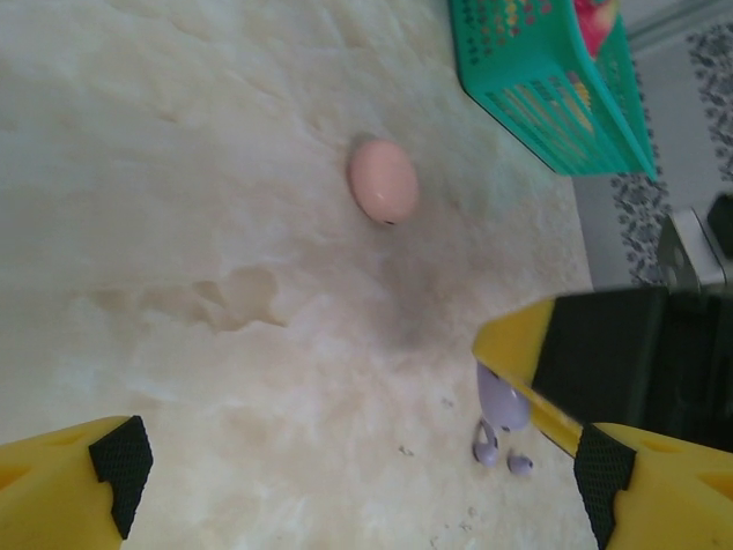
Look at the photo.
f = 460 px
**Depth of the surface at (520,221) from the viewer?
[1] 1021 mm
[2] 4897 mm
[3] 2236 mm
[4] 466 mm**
4

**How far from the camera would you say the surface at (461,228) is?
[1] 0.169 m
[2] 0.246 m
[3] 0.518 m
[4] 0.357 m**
4

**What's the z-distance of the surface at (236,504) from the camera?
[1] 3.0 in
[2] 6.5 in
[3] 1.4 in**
2

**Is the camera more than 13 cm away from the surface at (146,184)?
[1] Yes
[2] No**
1

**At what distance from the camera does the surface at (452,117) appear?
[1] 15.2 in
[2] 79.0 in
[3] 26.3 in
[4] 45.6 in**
1

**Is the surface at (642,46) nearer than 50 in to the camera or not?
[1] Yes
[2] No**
1

